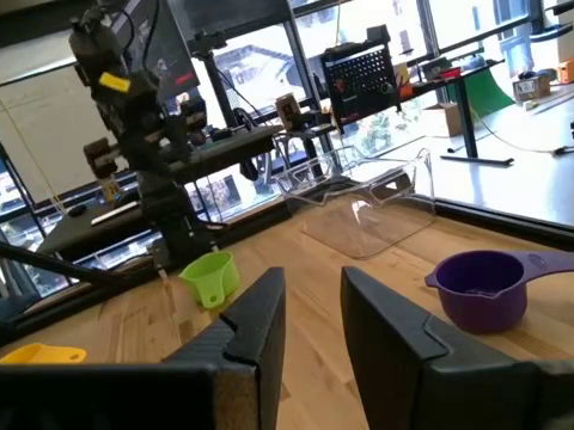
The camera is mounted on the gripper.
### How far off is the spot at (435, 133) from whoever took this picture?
391.1 cm

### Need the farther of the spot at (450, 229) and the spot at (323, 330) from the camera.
the spot at (450, 229)

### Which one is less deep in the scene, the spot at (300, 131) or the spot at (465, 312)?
the spot at (465, 312)

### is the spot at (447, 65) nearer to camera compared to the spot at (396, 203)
no

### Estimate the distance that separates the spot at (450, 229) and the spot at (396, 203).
15.6 cm

